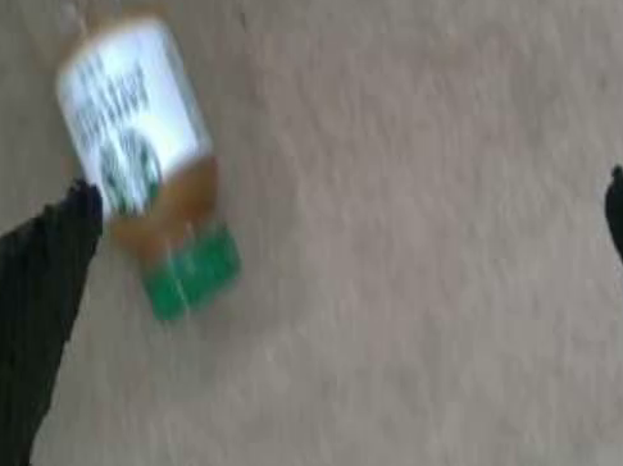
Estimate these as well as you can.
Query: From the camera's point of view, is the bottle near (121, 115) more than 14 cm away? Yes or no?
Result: yes
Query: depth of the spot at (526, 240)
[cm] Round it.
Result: approximately 29 cm
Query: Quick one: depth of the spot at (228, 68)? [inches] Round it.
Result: approximately 10 in
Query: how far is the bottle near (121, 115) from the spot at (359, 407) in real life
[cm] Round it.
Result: approximately 13 cm
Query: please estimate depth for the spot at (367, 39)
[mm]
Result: approximately 284 mm
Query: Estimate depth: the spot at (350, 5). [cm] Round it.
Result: approximately 28 cm
